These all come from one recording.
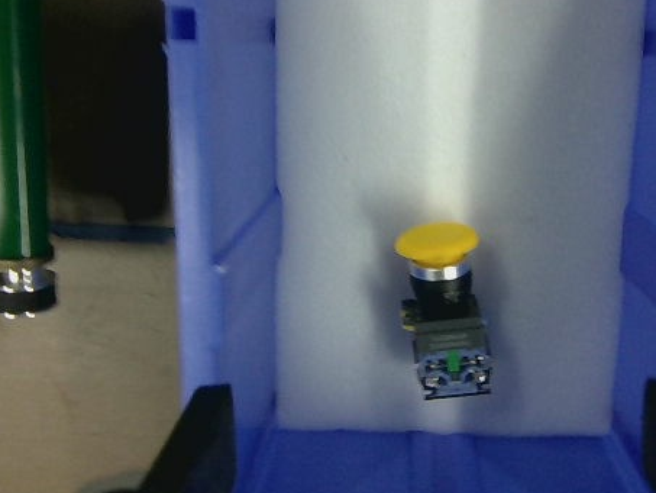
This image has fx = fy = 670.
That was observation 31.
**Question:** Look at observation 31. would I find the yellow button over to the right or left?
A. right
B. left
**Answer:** A. right

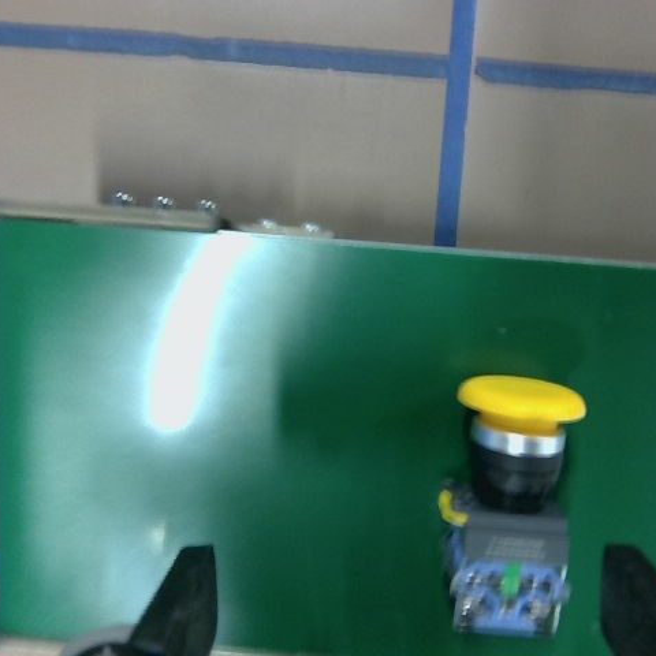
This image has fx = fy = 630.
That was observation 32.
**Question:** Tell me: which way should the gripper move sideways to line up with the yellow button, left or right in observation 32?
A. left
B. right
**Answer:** B. right

